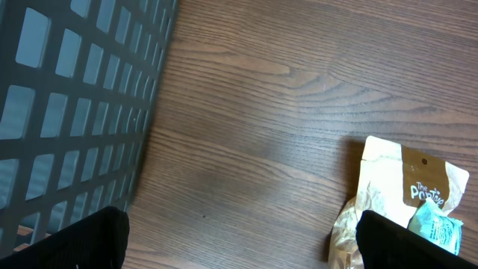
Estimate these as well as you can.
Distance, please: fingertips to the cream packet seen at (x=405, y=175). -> approximately 0.239 metres
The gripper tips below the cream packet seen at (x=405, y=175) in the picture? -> yes
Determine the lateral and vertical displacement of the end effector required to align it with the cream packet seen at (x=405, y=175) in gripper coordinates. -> right 0.177 metres, down 0.079 metres
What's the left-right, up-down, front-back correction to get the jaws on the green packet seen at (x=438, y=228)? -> right 0.195 metres, down 0.113 metres, forward 0.101 metres
